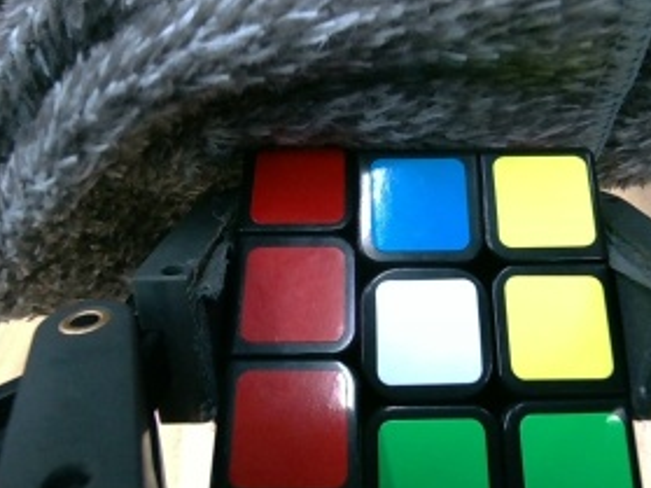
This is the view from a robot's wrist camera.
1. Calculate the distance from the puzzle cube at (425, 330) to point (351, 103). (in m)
0.044 m
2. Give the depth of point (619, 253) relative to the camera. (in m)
0.082 m
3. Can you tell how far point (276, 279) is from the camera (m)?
0.084 m
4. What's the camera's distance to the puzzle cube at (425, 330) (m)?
0.079 m
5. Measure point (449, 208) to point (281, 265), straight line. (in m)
0.030 m
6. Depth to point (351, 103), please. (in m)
0.095 m
